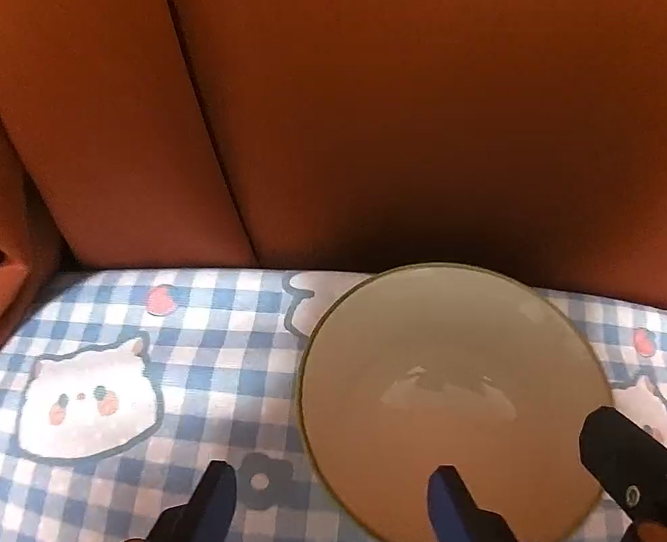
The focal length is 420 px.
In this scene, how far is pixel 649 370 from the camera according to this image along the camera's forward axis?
225mm

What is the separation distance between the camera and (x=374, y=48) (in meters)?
0.159

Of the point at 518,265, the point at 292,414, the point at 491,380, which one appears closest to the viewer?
the point at 491,380

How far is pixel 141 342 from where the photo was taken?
0.232m

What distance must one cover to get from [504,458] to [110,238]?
256 mm

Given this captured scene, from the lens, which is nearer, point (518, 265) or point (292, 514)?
point (292, 514)

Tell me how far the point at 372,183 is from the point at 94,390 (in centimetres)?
19.7

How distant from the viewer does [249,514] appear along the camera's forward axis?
16.6 cm

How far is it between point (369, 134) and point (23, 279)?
0.693 ft

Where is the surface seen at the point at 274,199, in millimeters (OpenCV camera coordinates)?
(-33, -41, 232)

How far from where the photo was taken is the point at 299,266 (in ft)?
0.912

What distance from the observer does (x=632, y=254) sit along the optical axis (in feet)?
0.765

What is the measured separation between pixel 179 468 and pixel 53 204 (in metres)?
0.168

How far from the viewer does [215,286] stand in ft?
0.851

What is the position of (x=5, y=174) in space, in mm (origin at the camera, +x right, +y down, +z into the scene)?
(-169, -63, 165)

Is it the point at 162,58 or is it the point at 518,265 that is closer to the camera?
the point at 162,58

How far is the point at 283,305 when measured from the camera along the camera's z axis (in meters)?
0.251

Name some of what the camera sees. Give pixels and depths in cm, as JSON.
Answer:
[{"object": "tablecloth", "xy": [163, 377], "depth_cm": 21.6}, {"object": "orange curtain", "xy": [392, 95], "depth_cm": 17.7}]
